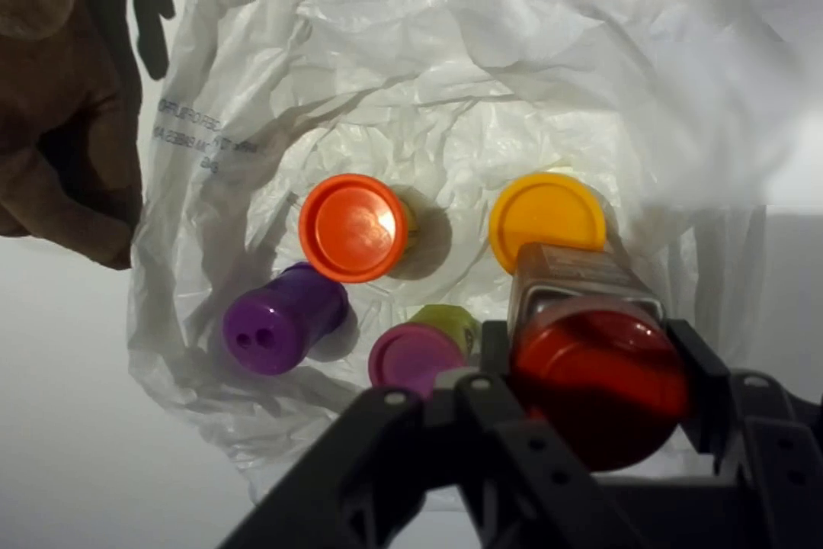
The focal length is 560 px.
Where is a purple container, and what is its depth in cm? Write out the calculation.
Location: (289, 311)
Edges: (257, 288), (311, 345)
Size in pixels = √((311 − 257)² + (345 − 288)²) = 79 px
Actual size ≈ 4.0 cm
Depth = focal length × actual size / size in pixels = 560 × 4.0 / 79 = 28.4 cm
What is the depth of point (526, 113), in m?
0.275
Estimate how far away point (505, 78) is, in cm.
24.0
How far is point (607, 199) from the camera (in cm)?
26.4
